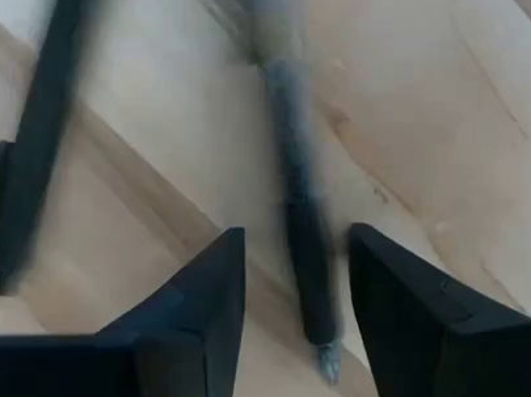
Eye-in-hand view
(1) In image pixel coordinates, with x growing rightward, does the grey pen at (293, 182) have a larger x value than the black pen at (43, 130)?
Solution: yes
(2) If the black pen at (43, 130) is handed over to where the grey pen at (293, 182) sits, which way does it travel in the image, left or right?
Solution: right
